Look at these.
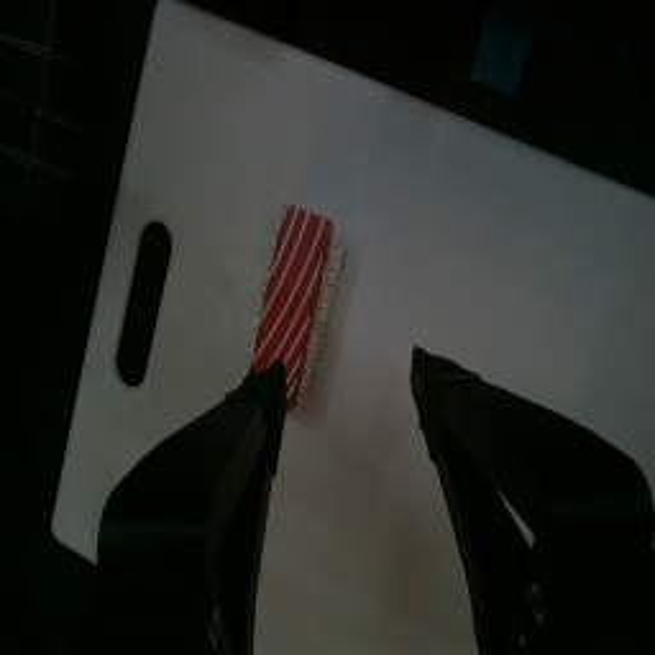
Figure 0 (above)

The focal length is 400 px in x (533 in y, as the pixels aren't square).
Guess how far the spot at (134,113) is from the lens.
24 cm.
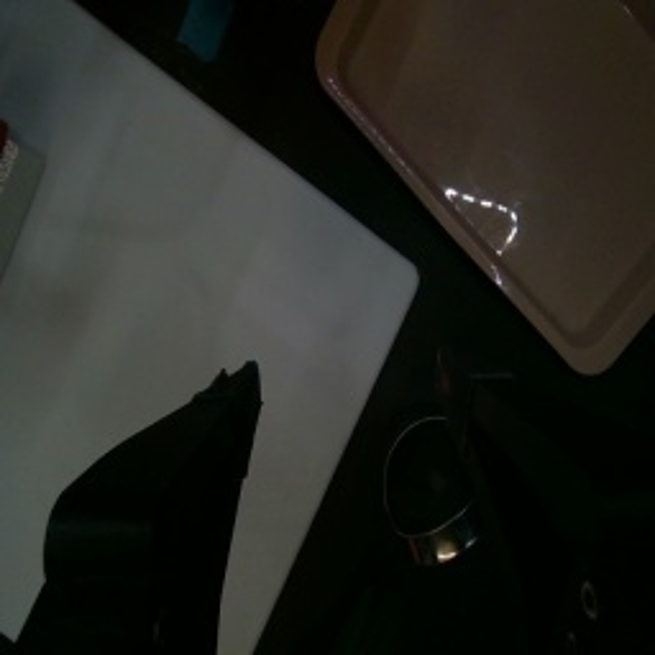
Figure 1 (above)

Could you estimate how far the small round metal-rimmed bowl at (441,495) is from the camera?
23 cm.
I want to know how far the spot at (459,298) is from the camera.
23 cm.
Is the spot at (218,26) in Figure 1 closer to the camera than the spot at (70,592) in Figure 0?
Yes.
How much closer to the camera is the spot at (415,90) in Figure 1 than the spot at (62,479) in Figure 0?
4 cm.
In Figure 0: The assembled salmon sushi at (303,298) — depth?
20 cm.
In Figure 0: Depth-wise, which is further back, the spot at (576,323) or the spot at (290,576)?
The spot at (290,576).
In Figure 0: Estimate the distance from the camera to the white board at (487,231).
21 cm.
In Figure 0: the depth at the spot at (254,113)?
23 cm.
